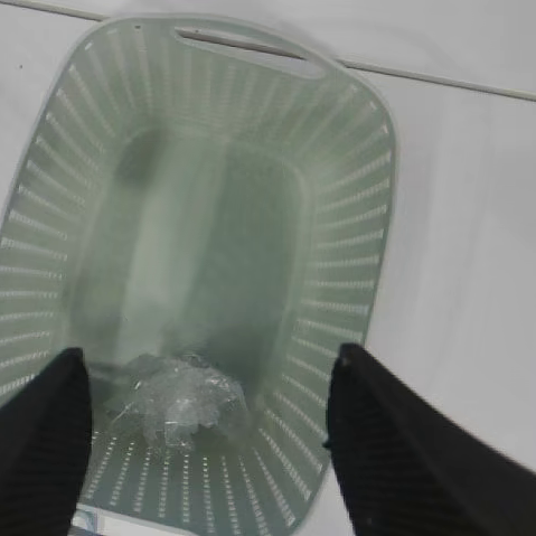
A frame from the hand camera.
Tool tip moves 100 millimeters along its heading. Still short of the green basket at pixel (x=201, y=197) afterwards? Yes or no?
yes
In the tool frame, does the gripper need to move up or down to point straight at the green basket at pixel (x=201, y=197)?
down
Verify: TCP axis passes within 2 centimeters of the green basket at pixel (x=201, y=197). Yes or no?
no
